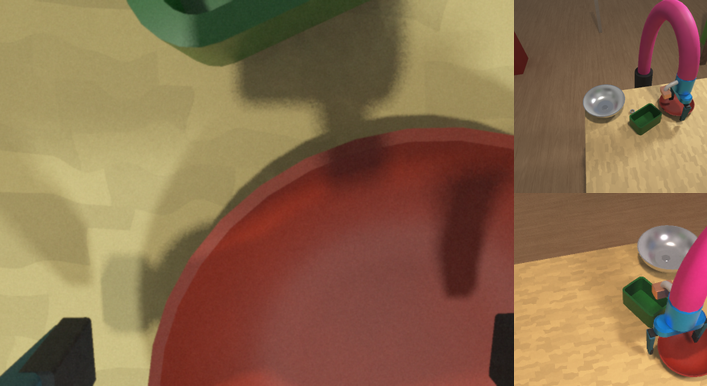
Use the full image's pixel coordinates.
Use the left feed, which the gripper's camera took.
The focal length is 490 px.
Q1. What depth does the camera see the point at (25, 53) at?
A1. 13.5 cm

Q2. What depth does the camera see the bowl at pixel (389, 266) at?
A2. 14.2 cm

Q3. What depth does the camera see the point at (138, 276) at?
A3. 14.7 cm

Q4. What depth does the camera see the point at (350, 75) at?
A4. 13.6 cm

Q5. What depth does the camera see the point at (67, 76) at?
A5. 13.6 cm

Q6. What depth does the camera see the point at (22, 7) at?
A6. 13.2 cm

